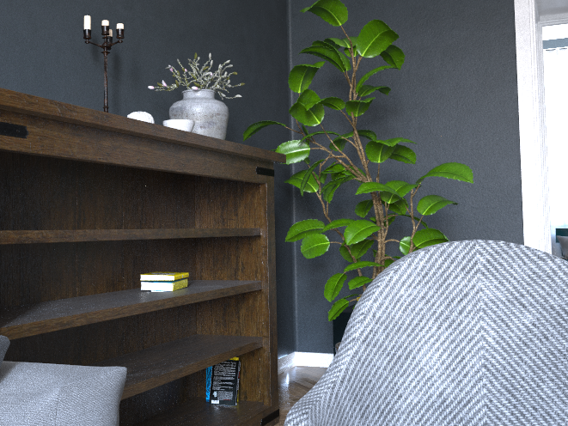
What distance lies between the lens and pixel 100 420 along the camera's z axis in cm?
130

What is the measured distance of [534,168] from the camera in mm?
4252

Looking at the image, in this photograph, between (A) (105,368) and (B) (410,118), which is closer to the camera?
(A) (105,368)

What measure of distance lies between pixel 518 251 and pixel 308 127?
3456 mm

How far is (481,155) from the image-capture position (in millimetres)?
4386

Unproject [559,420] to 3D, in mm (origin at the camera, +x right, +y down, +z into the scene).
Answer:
(453, 341, 1297)

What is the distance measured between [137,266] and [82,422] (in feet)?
5.78

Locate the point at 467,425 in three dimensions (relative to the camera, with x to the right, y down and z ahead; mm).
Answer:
(312, 362, 1333)

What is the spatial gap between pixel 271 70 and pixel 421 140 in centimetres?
98

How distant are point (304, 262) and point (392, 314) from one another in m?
3.45

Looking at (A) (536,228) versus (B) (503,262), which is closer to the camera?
(B) (503,262)

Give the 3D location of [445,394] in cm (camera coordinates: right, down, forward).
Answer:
(28, 31, 133)

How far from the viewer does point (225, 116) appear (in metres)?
3.04

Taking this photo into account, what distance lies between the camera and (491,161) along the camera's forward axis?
4367 millimetres

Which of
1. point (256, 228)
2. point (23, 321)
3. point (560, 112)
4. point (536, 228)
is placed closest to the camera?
point (23, 321)

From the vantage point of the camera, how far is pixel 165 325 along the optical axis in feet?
10.5

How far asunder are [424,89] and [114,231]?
8.97 feet

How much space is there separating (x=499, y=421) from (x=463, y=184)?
3.21 meters

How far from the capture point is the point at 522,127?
14.0 feet

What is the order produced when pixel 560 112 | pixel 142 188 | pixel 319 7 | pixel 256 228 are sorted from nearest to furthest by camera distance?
pixel 142 188 < pixel 256 228 < pixel 319 7 < pixel 560 112

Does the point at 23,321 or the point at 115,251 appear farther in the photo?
the point at 115,251

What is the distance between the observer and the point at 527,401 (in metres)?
1.32

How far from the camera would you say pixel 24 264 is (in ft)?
7.81
